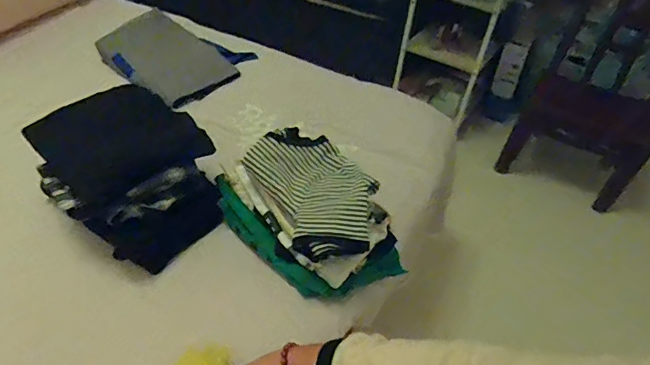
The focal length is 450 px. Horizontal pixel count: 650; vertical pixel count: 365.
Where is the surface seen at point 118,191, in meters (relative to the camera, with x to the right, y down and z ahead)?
(-0.331, 0.015, 0.716)

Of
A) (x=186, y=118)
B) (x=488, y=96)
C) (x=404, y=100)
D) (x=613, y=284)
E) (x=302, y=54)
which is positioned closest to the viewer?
(x=186, y=118)

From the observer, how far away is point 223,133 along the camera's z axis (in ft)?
3.344

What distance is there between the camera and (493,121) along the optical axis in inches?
84.34

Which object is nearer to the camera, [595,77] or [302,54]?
[595,77]

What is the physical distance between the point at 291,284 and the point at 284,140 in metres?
0.240

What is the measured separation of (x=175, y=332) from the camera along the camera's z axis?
70.3 cm

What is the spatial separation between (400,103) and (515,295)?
32.69 inches

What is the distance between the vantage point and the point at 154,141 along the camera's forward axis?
75.7 cm

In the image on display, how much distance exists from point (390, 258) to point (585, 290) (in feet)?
3.640

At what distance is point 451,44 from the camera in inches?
71.31

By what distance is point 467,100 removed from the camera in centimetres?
189.3

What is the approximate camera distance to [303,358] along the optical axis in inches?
20.13

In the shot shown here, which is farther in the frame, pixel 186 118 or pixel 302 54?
pixel 302 54

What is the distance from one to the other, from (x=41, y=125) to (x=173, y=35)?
55.4 centimetres

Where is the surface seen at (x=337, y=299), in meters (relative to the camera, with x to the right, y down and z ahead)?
(0.019, 0.184, 0.706)

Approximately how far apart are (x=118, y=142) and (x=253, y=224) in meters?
0.261

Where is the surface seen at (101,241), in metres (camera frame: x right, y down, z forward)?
(-0.375, 0.099, 0.747)

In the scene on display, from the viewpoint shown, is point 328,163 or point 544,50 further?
point 544,50

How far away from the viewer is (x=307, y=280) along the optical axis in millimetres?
710

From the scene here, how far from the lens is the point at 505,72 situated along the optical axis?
2061 mm

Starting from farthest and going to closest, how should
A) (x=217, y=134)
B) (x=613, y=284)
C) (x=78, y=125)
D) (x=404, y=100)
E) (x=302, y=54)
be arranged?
(x=302, y=54), (x=613, y=284), (x=404, y=100), (x=217, y=134), (x=78, y=125)

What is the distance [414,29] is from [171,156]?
1.357 meters
